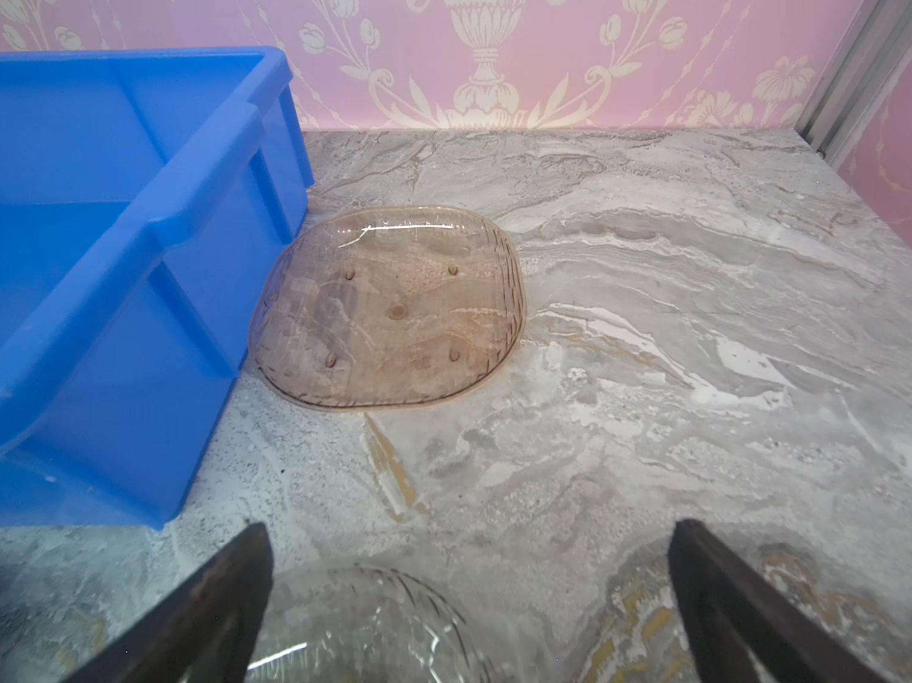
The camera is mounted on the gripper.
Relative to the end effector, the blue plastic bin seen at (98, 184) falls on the left.
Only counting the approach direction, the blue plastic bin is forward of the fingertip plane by 0.251 metres.
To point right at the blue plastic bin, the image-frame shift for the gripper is up.
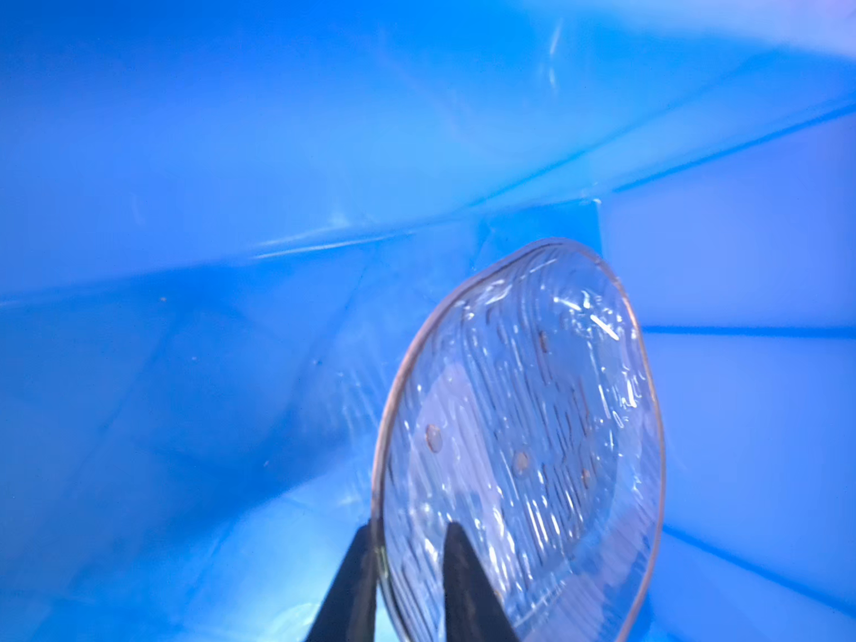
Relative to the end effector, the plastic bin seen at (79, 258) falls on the left.
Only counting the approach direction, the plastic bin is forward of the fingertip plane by 0.023 metres.
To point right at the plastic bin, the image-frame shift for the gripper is up.
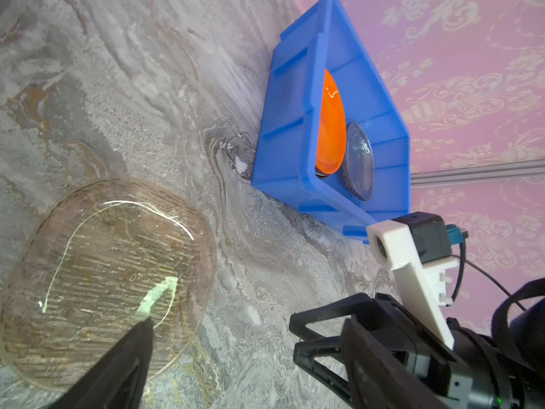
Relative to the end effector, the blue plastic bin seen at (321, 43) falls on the right.
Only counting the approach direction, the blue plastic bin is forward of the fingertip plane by 0.242 metres.
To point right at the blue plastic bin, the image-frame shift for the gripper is up.
